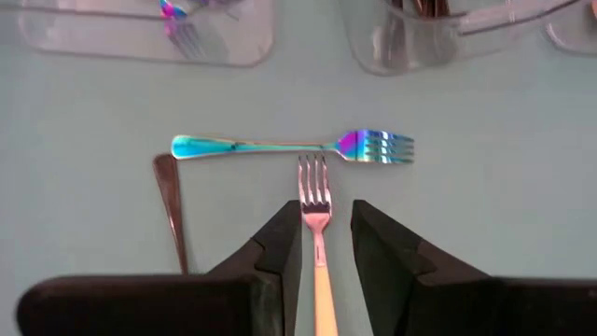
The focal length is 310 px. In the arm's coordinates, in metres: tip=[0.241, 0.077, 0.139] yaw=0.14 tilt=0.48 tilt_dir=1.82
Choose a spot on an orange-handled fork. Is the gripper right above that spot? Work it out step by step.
Orange-handled fork: pixel (316, 201)
Going straight down, the gripper lands at: (318, 210)
Error right in the image ≈ -0.001 m
Error up in the image ≈ 0.006 m
Image right, in the arm's axes = (cos(yaw), sin(yaw)) = (cos(0.14), sin(0.14)) = (0.990, 0.140)
Image up, in the arm's axes = (-sin(yaw), cos(yaw)) = (-0.140, 0.990)
Move = error right × image right + error up × image up = -0.001 × (0.990, 0.140) + 0.006 × (-0.140, 0.990) = (-0.002, 0.006) m
Goal = tip + move = (0.241, 0.077) + (-0.002, 0.006) = (0.239, 0.083) m
Length of the move = √((-0.002)² + 0.006²) = 0.006 m
Lined up (within 0.02 m)? 0.006 < 0.02, so yes
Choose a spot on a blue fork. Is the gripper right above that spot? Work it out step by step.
Blue fork: pixel (289, 145)
Going straight down, the gripper lands at: (318, 210)
Error right in the image ≈ -0.024 m
Error up in the image ≈ 0.054 m
Image right, in the arm's axes = (cos(yaw), sin(yaw)) = (cos(0.14), sin(0.14)) = (0.990, 0.140)
Image up, in the arm's axes = (-sin(yaw), cos(yaw)) = (-0.140, 0.990)
Move = error right × image right + error up × image up = -0.024 × (0.990, 0.140) + 0.054 × (-0.140, 0.990) = (-0.031, 0.050) m
Goal = tip + move = (0.241, 0.077) + (-0.031, 0.050) = (0.210, 0.127) m
Length of the move = √((-0.031)² + 0.050²) = 0.059 m
Lined up (within 0.02 m)? 0.059 ≥ 0.02, so no
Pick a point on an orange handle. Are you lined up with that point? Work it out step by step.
Orange handle: pixel (323, 303)
Going straight down, the gripper lands at: (318, 210)
Error right in the image ≈ 0.005 m
Error up in the image ≈ -0.073 m
Image right, in the arm's axes = (cos(yaw), sin(yaw)) = (cos(0.14), sin(0.14)) = (0.990, 0.140)
Image up, in the arm's axes = (-sin(yaw), cos(yaw)) = (-0.140, 0.990)
Move = error right × image right + error up × image up = 0.005 × (0.990, 0.140) + (-0.073) × (-0.140, 0.990) = (0.015, -0.072) m
Goal = tip + move = (0.241, 0.077) + (0.015, -0.072) = (0.256, 0.005) m
Length of the move = √(0.015² + (-0.072)²) = 0.074 m
Lined up (within 0.02 m)? 0.074 ≥ 0.02, so no
